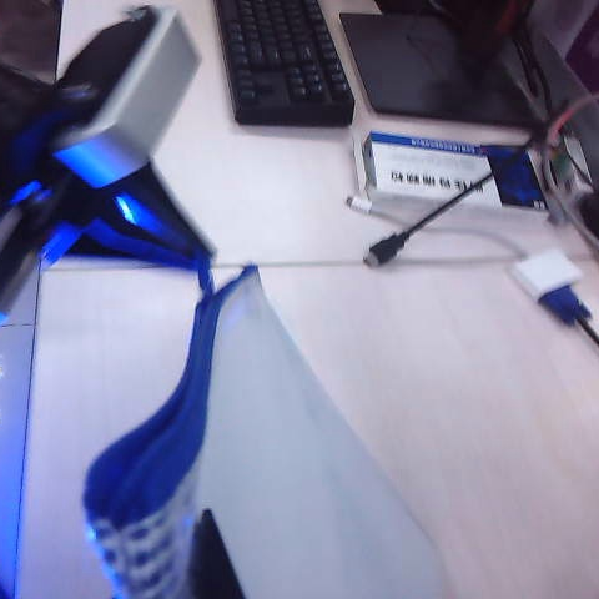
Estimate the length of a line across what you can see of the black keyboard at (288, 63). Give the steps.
True span ≈ 13.3 cm
Opposite edges: (226, 63), (340, 63)
Span in pixels = 340 - 226 = 114 px
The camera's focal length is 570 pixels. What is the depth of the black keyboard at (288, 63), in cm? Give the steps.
Distance from the camera = focal length · true span / span in pixels = 570 · 13.3 / 114 = 66.5 cm
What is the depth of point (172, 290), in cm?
49.1
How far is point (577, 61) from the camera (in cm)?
65.6
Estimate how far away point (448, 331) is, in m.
0.51
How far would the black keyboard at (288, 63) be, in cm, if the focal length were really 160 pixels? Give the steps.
Distance from the camera = focal length · true span / span in pixels = 160 · 13.3 / 114 = 18.7 cm
